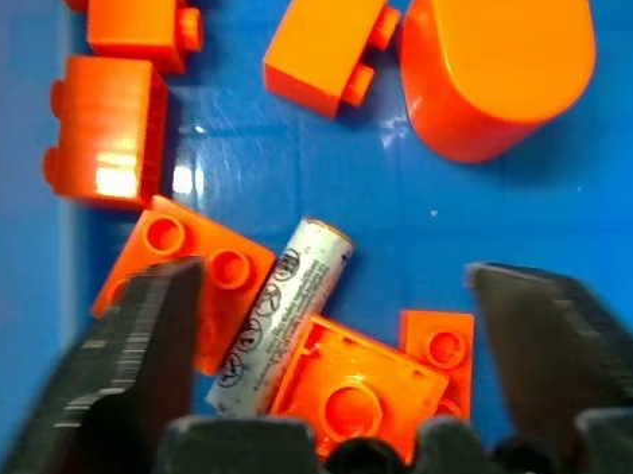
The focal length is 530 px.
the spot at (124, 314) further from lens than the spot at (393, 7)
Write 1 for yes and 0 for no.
0
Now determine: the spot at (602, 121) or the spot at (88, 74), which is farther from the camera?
the spot at (602, 121)
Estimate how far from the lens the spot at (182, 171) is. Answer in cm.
13cm
